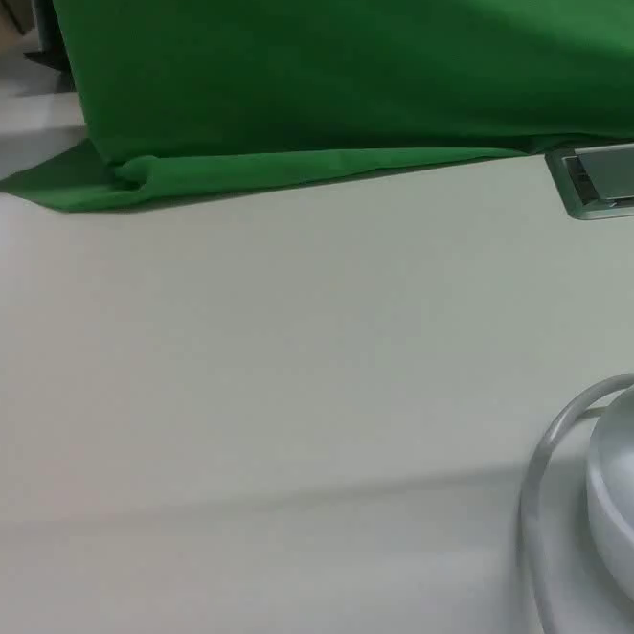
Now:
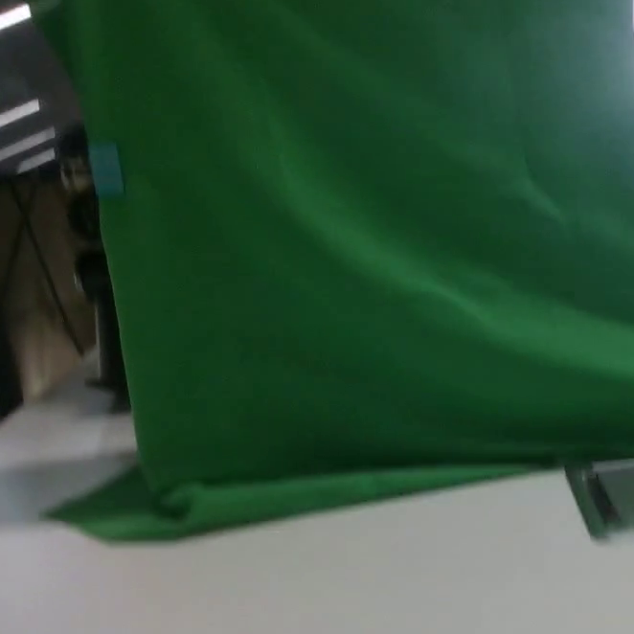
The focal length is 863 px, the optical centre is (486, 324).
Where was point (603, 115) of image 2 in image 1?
out of view
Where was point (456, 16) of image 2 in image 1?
out of view
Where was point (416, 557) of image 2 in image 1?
[386, 232]
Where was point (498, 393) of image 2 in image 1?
[476, 64]
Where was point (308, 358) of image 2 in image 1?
[264, 14]
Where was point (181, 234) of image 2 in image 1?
out of view
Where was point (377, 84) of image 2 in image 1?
out of view
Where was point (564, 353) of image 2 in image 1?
[551, 20]
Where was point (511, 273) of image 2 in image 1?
out of view
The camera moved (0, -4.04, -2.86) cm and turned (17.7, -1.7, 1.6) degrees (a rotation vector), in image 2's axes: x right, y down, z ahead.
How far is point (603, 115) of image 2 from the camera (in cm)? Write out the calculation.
Same point in image 1: out of view, so can't triangulate
Estimated depth ≈ 58.4 cm
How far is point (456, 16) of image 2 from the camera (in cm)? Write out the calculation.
Same point in image 1: out of view, so can't triangulate
Estimated depth ≈ 55.5 cm
